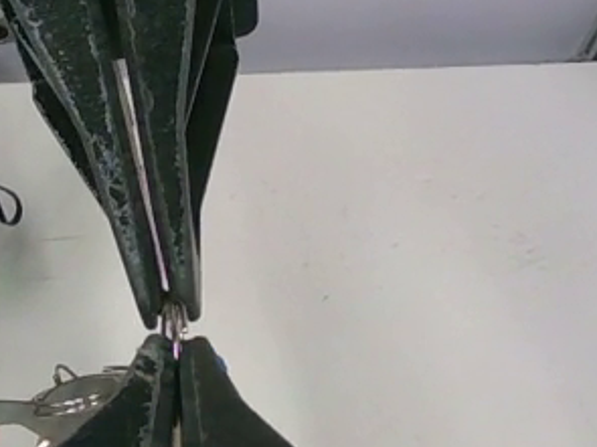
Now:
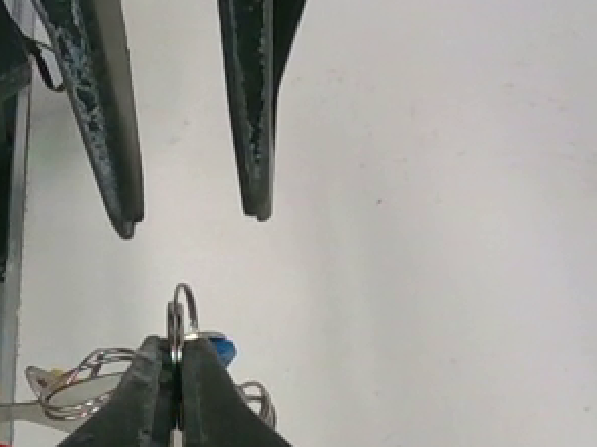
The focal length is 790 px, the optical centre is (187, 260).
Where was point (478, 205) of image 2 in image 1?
[418, 290]
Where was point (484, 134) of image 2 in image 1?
[413, 226]
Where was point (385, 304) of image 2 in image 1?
[345, 392]
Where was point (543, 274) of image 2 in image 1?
[488, 347]
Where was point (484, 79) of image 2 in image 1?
[406, 178]
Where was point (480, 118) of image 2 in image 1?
[407, 212]
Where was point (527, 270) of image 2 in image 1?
[472, 345]
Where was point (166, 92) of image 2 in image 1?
hidden
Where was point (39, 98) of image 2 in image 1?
out of view
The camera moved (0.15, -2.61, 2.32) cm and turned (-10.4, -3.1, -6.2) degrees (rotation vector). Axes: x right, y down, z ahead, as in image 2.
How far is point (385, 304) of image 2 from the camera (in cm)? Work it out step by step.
In image 1: (345, 392)
Lens distortion: small
Without the rotation = (345, 392) rotated by (10.4, 3.1, 6.2) degrees = (380, 267)
Shift in y = 267 - 304 = -37 px
Pixels from centre = 267 - 260 = 7 px
Depth = (focal length * move down - pixels from centre * move ahead) / shift = (790 * (-2.61) - 7 * 2.32) / (-37) = (-2061.9 - 16.24) / (-37) = -2078.14 / (-37) = 56.2 cm
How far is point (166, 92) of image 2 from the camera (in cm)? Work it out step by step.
In image 1: hidden, so can't triangulate
Estimated depth: about 64.5 cm
